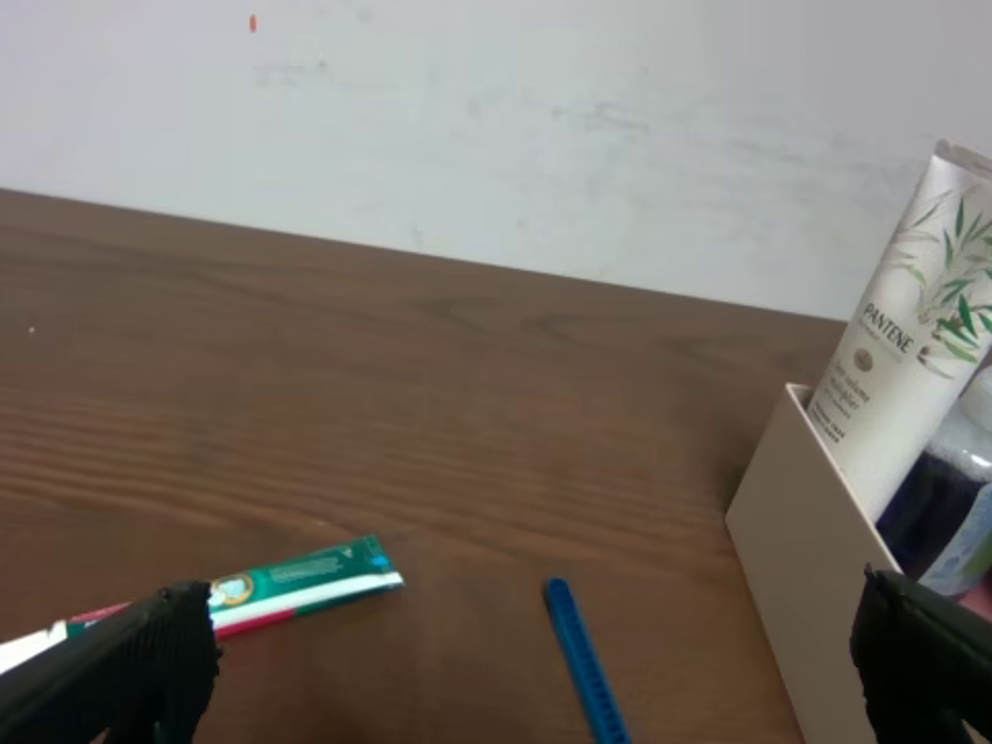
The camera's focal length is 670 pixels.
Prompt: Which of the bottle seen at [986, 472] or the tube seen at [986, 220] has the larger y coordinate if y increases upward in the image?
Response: The tube

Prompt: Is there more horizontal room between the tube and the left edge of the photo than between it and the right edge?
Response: Yes

